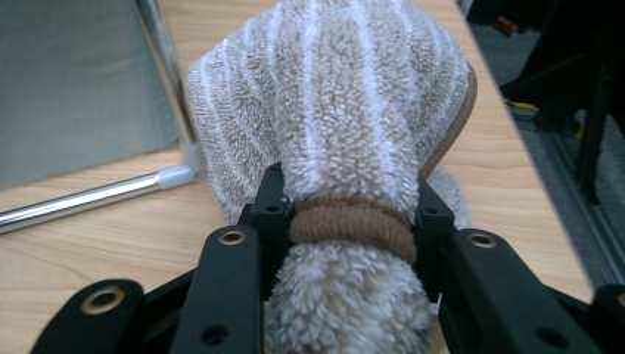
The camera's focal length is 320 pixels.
point column 159, row 280 z distance from camera	145 mm.
nearer the camera, point column 353, row 59 or point column 621, row 219	Point column 353, row 59.
nearest to cam (point column 550, row 92|the rolled terry towel located at column 347, row 111)	The rolled terry towel located at column 347, row 111.
3D distance between the rolled terry towel located at column 347, row 111 and point column 78, row 202	159 mm.
farther from viewpoint point column 78, row 202 vs point column 513, row 18	Point column 513, row 18.
